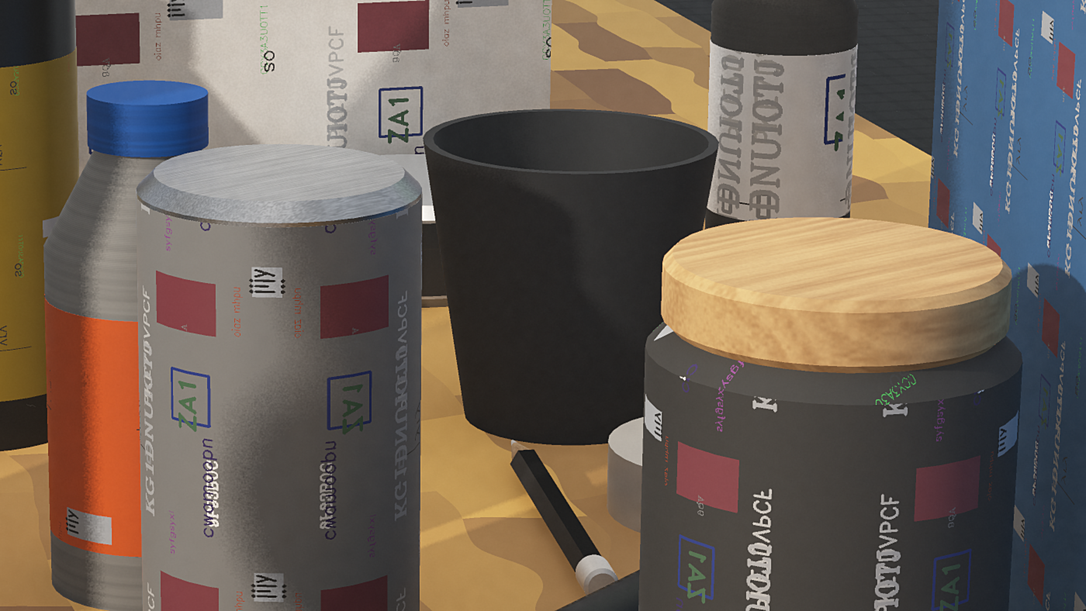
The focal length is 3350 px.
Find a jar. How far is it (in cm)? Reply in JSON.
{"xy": [829, 422], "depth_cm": 66.3}
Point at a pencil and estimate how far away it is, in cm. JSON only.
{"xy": [562, 520], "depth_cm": 88.6}
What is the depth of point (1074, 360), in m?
0.718
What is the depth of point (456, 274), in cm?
97.5
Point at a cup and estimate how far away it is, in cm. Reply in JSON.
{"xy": [560, 260], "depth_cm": 95.2}
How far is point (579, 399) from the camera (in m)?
0.971
